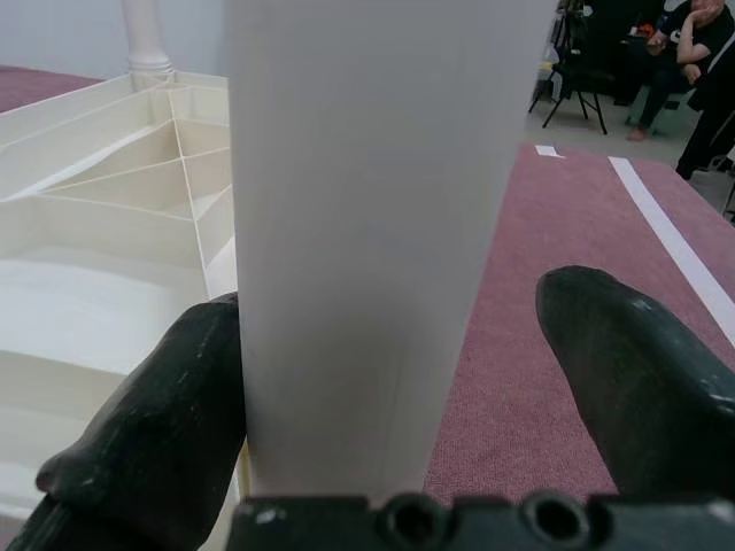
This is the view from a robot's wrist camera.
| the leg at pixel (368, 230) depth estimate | 56 mm |
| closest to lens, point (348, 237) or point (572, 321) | point (348, 237) |
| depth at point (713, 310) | 325 mm |
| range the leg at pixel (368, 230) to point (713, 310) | 364 mm |
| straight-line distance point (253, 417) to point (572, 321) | 60 mm |
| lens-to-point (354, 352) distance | 64 mm |
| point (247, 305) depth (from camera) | 67 mm |
